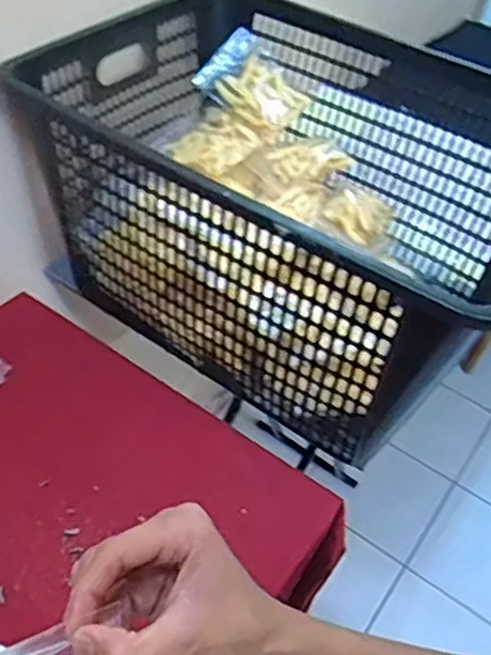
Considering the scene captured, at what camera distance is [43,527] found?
0.721 m

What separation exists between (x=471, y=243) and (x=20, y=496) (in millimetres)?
635

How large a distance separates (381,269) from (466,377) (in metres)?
1.685

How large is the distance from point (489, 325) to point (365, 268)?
100 mm

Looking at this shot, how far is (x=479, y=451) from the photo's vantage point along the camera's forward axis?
2027mm

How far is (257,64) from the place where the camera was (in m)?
0.988

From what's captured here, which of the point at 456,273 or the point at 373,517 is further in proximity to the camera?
the point at 373,517

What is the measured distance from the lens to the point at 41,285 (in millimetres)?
978

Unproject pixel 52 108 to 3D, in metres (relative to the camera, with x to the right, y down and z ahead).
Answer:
(-0.189, -0.215, 0.688)

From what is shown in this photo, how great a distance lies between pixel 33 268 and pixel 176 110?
0.301 metres

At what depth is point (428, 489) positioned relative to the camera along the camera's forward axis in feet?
6.258

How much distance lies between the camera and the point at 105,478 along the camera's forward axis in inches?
30.53

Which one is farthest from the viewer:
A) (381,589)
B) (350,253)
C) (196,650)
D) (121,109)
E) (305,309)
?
(381,589)

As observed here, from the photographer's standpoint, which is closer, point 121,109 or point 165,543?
point 165,543

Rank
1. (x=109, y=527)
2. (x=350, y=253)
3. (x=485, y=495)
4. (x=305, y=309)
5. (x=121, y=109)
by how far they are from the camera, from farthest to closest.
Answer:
1. (x=485, y=495)
2. (x=121, y=109)
3. (x=109, y=527)
4. (x=305, y=309)
5. (x=350, y=253)

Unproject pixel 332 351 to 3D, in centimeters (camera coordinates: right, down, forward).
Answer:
(7.9, 2.2, 68.2)

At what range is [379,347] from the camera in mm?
645

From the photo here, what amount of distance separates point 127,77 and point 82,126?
259 mm

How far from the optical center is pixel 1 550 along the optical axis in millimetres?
696

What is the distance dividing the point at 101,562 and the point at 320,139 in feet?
2.472

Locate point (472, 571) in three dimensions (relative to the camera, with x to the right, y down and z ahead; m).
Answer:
(0.535, 0.580, 1.784)

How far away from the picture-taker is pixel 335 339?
66.9 cm
